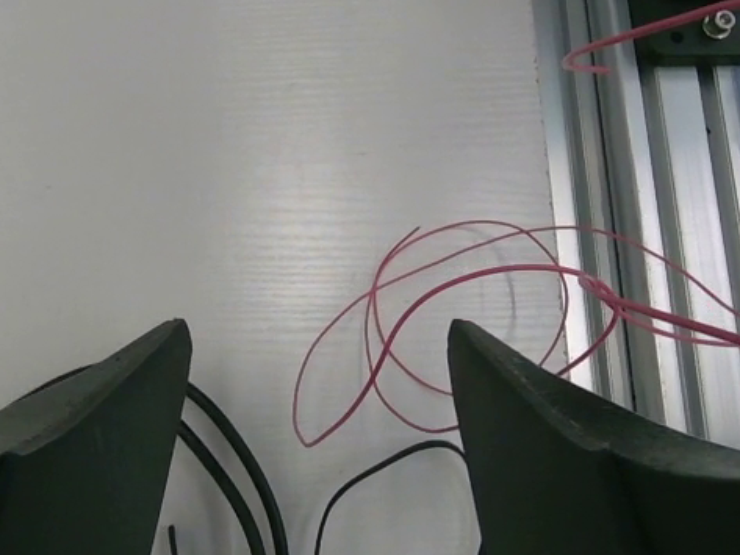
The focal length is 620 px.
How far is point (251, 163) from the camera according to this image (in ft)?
0.918

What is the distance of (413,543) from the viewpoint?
262 millimetres

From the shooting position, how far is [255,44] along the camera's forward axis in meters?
0.289

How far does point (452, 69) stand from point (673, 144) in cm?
11.3

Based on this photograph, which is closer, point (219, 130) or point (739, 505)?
point (739, 505)

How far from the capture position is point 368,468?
10.41 inches

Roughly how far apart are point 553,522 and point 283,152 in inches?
8.93

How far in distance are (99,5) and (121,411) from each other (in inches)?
10.13

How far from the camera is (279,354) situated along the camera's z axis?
0.268 meters

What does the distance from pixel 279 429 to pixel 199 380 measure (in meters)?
0.040

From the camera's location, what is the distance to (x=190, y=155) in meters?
0.277

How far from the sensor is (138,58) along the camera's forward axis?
0.282 m

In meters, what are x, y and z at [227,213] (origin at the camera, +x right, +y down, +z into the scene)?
(-0.065, -0.029, 0.275)

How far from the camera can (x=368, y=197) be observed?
11.16 inches

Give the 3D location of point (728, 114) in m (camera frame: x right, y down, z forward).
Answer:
(0.175, -0.080, 0.311)

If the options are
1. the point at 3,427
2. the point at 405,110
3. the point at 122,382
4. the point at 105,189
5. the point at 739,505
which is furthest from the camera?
the point at 405,110

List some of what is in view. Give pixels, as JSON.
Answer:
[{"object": "pinkish-red wire", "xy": [374, 307]}, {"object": "black cable", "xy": [237, 496]}]

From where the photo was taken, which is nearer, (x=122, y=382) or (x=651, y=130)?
(x=122, y=382)
